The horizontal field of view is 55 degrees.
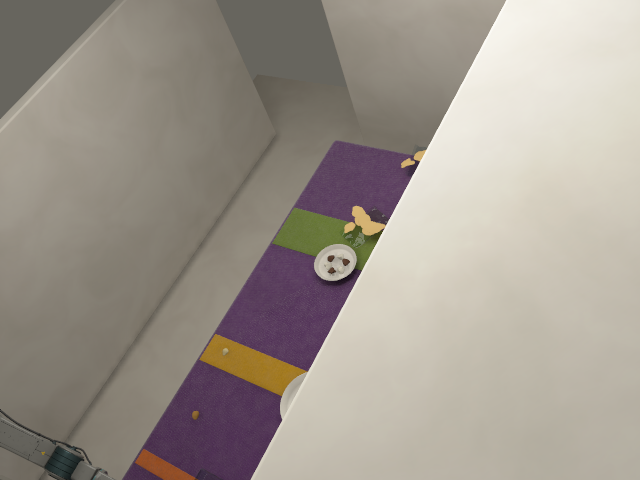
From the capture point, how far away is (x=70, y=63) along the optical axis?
9.395 ft

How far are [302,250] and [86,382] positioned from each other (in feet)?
5.199

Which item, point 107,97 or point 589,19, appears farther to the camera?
point 107,97

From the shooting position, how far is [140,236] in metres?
3.523

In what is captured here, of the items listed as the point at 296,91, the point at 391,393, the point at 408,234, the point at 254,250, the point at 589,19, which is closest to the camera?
the point at 391,393

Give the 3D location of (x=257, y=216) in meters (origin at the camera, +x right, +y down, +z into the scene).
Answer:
(-0.409, -0.154, 4.018)

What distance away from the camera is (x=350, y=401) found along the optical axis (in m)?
0.982

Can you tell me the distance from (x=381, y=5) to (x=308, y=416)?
2.436m

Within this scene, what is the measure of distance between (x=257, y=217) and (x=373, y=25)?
1482mm

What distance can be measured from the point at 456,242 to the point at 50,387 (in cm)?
281.1

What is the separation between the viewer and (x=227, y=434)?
7.762ft

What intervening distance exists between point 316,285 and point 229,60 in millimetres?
1823

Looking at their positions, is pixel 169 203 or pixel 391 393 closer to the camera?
pixel 391 393

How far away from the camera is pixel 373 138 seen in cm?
382.4

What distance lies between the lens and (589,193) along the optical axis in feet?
3.566

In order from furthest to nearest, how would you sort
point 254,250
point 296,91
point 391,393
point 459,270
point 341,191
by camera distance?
1. point 296,91
2. point 254,250
3. point 341,191
4. point 459,270
5. point 391,393

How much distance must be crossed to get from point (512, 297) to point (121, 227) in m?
2.763

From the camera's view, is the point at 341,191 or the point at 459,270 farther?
the point at 341,191

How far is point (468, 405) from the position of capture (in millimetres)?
928

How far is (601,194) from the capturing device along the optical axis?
1.079m

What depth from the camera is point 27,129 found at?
2760mm

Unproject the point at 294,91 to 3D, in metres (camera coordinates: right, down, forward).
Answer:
(-0.193, -1.127, 4.663)

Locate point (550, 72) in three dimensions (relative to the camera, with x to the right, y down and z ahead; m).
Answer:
(0.481, -0.350, 1.283)
